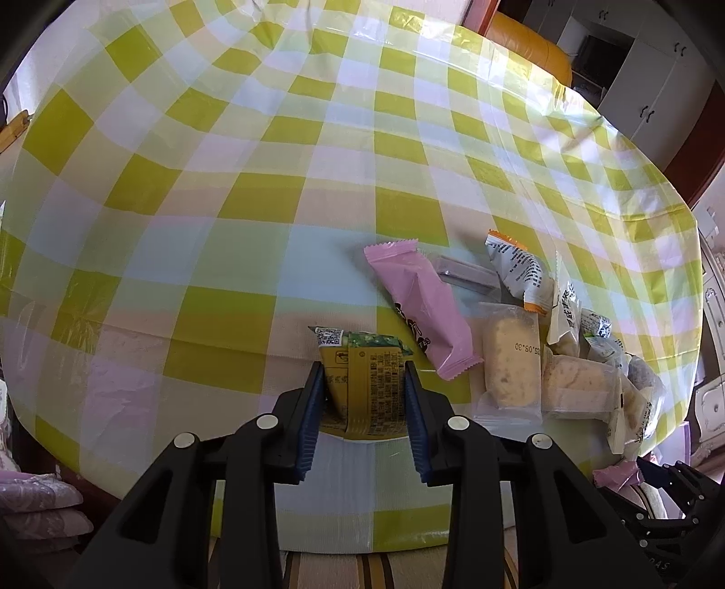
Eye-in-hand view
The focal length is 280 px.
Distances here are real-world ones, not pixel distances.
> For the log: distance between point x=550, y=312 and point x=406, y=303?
3.8 inches
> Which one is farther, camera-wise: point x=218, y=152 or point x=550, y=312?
point x=218, y=152
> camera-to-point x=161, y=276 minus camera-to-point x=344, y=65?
-6.1 inches
